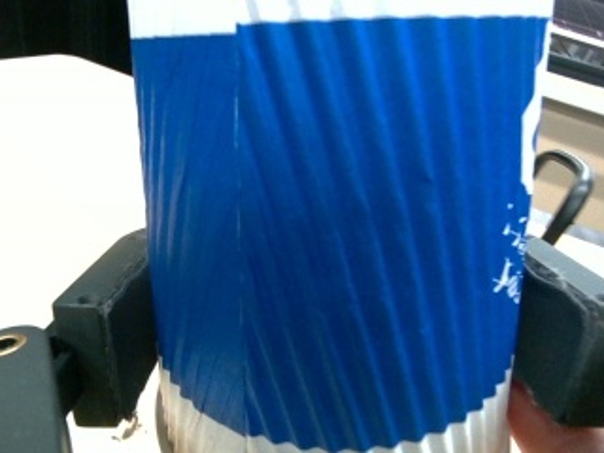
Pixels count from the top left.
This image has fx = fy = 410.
camera range to the held cup at x=335, y=234 - 1.9 inches
the surface at x=499, y=267 camera range - 2.3 inches
the surface at x=550, y=391 camera range - 2.8 inches
the surface at x=531, y=410 distance from viewpoint - 3.0 inches
